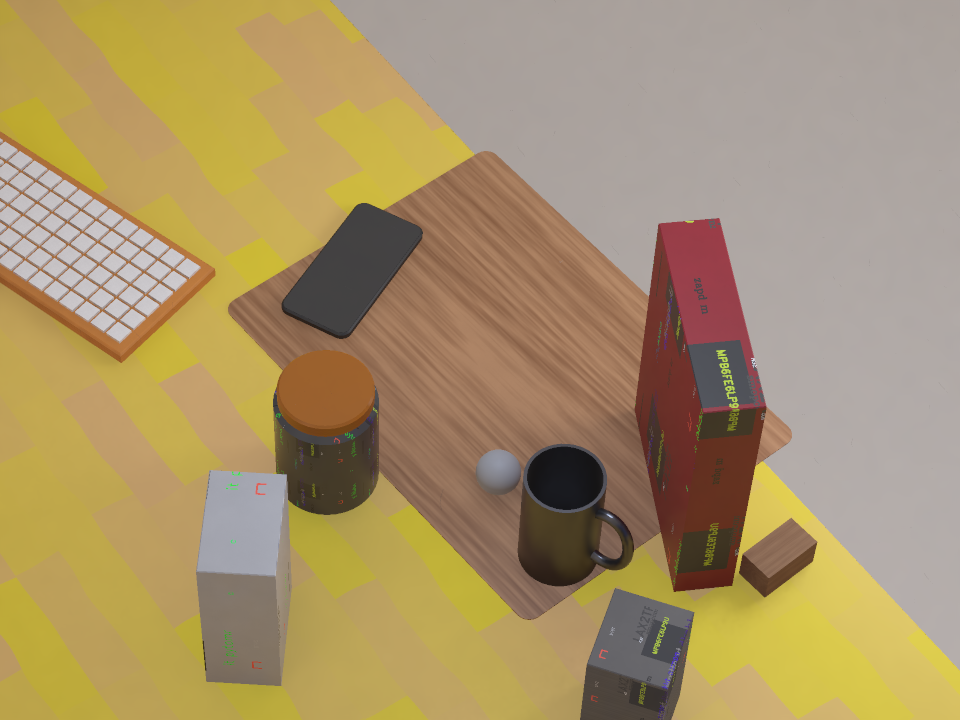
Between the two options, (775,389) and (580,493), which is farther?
(775,389)

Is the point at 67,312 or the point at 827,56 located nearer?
the point at 67,312

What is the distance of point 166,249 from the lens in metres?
2.560

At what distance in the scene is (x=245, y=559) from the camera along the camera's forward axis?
7.137 ft

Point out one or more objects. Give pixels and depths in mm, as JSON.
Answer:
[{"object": "box", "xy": [637, 660], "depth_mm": 2176}, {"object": "phone", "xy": [352, 270], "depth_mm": 2560}]

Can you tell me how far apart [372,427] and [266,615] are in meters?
0.207

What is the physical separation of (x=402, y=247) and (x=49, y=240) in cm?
32.6

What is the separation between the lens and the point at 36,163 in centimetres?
261.6

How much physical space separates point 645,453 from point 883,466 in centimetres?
81.4

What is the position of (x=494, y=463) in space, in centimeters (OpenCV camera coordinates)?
(1.3, 9.0, 239.7)

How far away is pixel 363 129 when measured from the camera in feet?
8.785

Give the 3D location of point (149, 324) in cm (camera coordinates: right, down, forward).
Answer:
(-29.9, -3.2, 250.9)

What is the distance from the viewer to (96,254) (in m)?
2.552

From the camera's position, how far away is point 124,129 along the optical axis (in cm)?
266.8

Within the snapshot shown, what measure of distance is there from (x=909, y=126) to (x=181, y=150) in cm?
119.9

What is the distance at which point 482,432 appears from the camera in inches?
97.02

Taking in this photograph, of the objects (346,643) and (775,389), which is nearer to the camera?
(346,643)

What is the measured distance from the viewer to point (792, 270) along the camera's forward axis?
3366 mm
